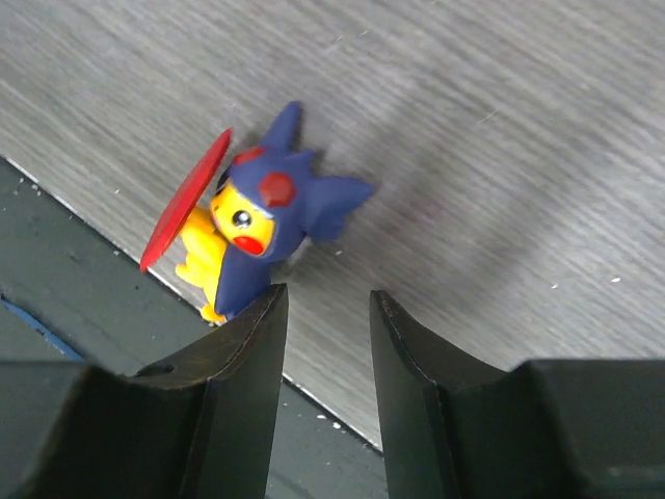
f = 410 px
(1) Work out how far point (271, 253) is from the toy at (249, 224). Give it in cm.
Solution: 1.3 cm
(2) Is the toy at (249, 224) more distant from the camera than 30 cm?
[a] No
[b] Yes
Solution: a
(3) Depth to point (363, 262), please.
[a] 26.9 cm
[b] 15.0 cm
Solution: b
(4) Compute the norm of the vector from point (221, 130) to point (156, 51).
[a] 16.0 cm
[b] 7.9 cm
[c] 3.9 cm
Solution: c
